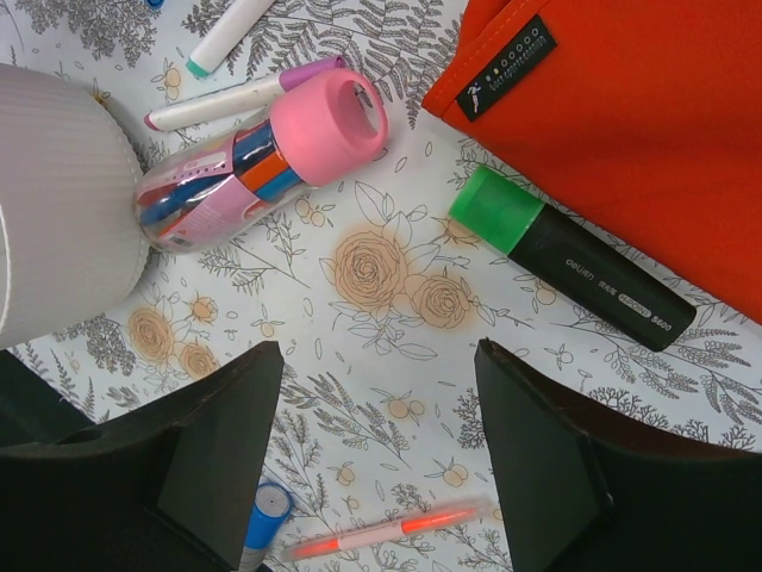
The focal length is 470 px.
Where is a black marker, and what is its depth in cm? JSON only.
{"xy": [545, 243], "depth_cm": 18.9}
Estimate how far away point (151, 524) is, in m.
0.068
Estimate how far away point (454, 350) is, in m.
0.234
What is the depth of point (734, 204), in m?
0.158
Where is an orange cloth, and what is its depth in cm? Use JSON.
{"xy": [634, 124], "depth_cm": 15.4}
